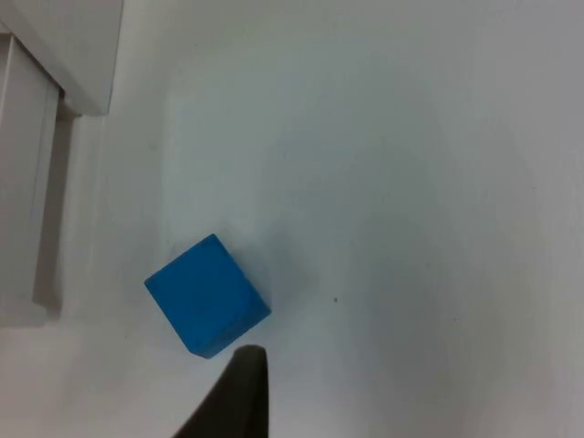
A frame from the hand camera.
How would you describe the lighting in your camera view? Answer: Dim and soft, with faint shadows
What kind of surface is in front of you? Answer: A plain, pale grey or white flat surface
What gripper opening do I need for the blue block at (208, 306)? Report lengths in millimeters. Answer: 49 millimeters.
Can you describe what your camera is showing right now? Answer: A blue cube sits on a pale, flat surface, with white box-like shapes at the upper left and a dark gripper part at the bottom edge.
